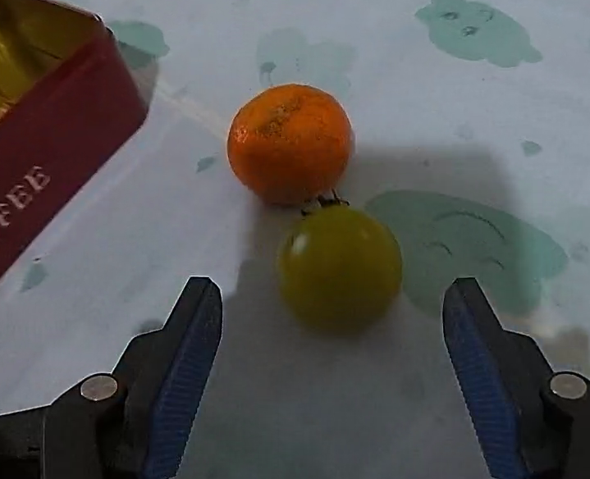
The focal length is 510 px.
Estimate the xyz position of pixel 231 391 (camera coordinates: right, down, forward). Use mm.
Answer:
(-19, 46, 145)

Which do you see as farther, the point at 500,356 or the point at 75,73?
the point at 75,73

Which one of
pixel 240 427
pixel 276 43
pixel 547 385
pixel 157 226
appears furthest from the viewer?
pixel 276 43

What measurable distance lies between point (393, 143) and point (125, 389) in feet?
0.447

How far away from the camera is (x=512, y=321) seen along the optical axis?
14.0 cm

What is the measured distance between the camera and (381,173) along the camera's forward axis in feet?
0.580

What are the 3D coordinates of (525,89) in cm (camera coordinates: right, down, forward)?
(9.5, -6.0, 18.6)

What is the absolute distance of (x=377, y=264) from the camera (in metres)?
0.130

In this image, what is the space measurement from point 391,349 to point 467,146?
8.2 centimetres

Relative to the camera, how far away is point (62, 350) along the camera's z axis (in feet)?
0.527

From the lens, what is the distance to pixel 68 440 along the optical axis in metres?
0.069

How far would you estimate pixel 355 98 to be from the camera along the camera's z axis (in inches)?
7.85

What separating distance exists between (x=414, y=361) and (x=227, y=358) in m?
0.056

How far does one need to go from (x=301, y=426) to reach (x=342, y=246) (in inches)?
2.10

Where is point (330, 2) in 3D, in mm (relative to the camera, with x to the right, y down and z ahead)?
(17, -121, 239)

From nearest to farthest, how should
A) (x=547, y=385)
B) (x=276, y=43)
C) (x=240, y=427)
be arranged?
1. (x=547, y=385)
2. (x=240, y=427)
3. (x=276, y=43)

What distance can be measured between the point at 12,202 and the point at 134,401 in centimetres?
13.0

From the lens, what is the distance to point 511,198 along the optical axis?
162mm

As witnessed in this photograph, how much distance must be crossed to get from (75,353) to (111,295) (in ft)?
0.081

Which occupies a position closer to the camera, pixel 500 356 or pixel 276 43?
pixel 500 356

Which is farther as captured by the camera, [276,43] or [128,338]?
[276,43]

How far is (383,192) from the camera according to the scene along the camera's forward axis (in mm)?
173

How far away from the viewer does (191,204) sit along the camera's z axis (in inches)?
7.26
